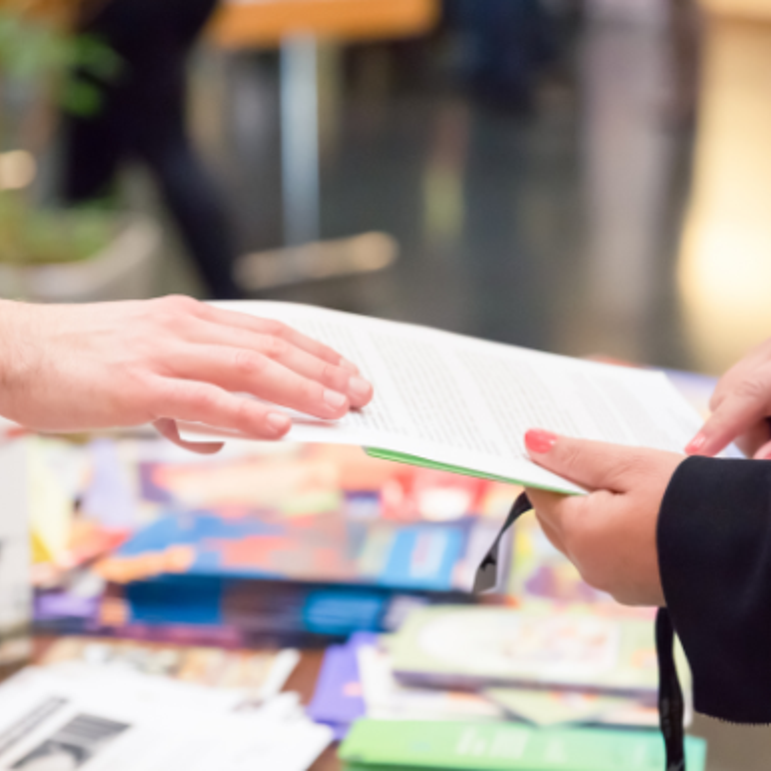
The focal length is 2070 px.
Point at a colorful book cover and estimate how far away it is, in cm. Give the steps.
Position in the image: (294, 550)
Edges: (102, 562), (462, 554)
Apparent size = sqrt((462 - 102)**2 + (562 - 554)**2) = 360 px
Real size ~ 26.8 cm
Distance from the camera = focal length * real size / apparent size = 2070 * 26.8 / 360 = 154.1 cm
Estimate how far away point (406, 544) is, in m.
1.558
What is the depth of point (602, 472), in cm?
114.9
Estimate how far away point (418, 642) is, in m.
1.427
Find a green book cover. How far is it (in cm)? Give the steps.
Position in the image: (526, 650)
Edges: (390, 644), (656, 654)
Apparent size = sqrt((656 - 390)**2 + (654 - 644)**2) = 266 px
Real size ~ 18.2 cm
Distance from the camera = focal length * real size / apparent size = 2070 * 18.2 / 266 = 141.6 cm
